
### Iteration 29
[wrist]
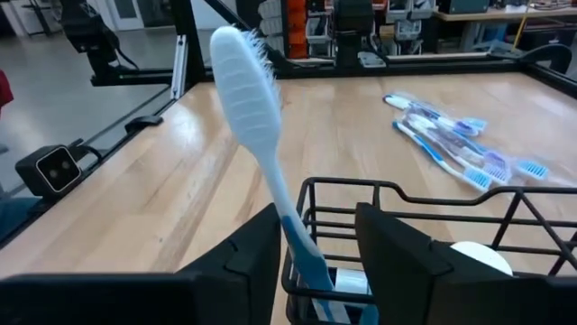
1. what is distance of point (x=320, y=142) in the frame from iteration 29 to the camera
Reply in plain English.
412 mm, roughly.

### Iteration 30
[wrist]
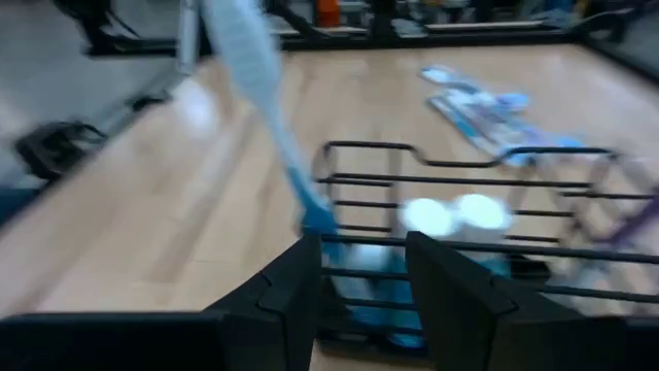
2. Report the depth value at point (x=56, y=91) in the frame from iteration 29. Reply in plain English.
3539 mm.
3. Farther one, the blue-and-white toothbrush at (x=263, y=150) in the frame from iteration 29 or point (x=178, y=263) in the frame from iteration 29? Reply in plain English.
The farther one is point (x=178, y=263) in the frame from iteration 29.

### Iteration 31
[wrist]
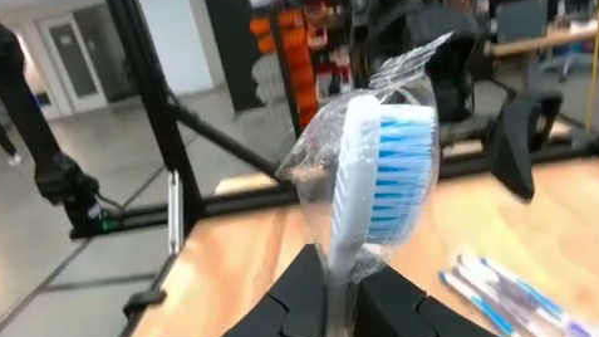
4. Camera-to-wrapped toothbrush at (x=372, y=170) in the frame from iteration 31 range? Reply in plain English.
Roughly 79 mm from the viewpoint.
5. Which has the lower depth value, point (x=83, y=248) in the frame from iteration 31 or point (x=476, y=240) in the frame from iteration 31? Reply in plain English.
That's point (x=476, y=240) in the frame from iteration 31.

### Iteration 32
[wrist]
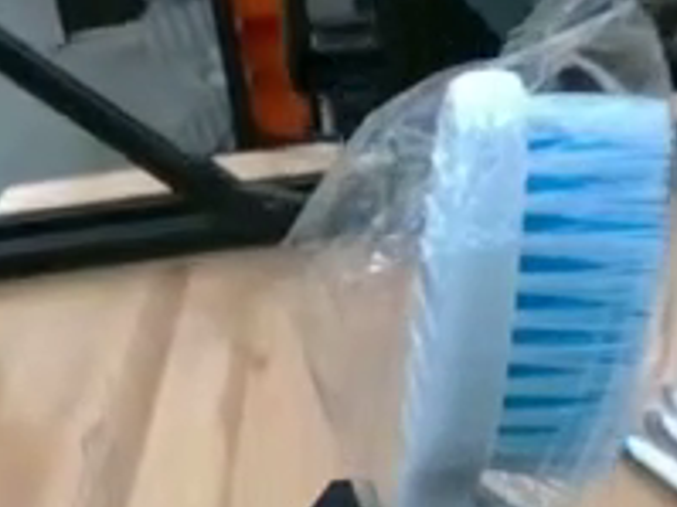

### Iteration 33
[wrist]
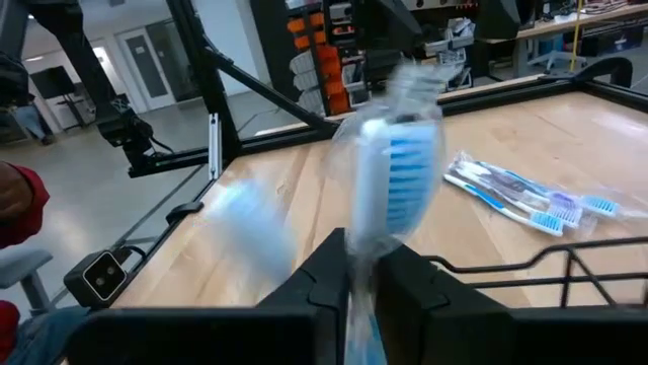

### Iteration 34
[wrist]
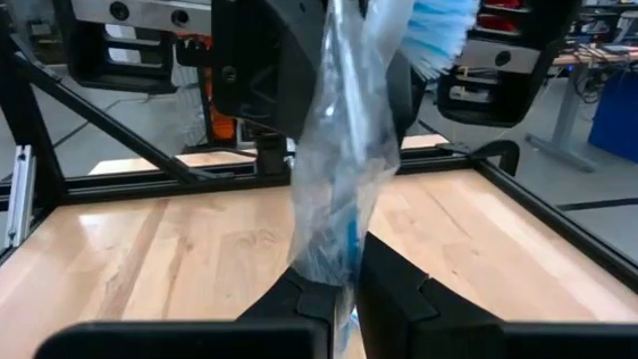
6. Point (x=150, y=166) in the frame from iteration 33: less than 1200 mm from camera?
Yes
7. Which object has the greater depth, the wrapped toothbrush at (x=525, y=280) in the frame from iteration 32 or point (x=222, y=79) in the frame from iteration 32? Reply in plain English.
Point (x=222, y=79) in the frame from iteration 32 is further.
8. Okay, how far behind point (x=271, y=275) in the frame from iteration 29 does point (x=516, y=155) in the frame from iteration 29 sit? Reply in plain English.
Just about 267 mm.
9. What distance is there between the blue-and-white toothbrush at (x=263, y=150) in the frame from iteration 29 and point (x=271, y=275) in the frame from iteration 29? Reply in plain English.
~36 mm
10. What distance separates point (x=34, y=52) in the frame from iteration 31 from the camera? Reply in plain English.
About 5025 mm.
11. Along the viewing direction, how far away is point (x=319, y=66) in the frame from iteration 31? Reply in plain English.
I'd estimate 2539 mm.
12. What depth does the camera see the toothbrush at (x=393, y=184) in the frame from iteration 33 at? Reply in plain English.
Its depth is about 77 mm.
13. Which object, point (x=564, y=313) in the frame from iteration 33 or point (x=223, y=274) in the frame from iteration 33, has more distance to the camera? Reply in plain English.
I'd go with point (x=223, y=274) in the frame from iteration 33.
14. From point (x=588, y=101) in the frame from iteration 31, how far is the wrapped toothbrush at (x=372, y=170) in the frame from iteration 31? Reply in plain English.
approx 3941 mm
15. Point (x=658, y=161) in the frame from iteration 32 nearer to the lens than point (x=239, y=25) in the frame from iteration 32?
Yes
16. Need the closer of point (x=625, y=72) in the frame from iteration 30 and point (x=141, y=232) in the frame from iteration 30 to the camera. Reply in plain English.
I'd say point (x=141, y=232) in the frame from iteration 30.
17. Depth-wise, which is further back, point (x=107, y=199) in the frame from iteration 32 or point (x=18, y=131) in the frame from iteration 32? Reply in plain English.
Looks like point (x=18, y=131) in the frame from iteration 32.
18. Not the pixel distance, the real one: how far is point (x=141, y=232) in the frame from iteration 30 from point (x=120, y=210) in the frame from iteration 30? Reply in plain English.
They're about 42 mm apart.
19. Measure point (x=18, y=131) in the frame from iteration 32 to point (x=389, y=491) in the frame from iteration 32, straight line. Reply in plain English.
The distance is about 3960 mm.
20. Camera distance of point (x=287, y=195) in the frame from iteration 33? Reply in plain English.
Around 516 mm.
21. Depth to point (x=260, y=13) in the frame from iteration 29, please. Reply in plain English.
2582 mm or so.
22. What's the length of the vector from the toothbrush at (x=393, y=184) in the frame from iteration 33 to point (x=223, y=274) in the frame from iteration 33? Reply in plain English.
Close to 338 mm.
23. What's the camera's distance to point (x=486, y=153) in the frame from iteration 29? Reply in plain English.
The camera is 340 mm from point (x=486, y=153) in the frame from iteration 29.
